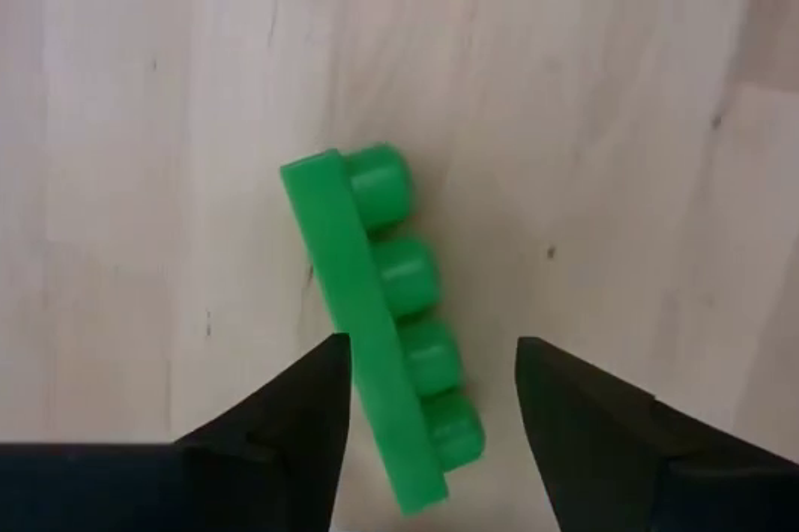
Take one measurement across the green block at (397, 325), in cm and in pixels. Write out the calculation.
True span ≈ 10.9 cm
Edges: (337, 152), (447, 470)
Span in pixels = sqrt((447 - 337)^2 + (470 - 152)^2) = 336 px
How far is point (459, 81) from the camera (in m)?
0.170
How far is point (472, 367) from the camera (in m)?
0.195
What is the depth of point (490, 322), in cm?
19.2
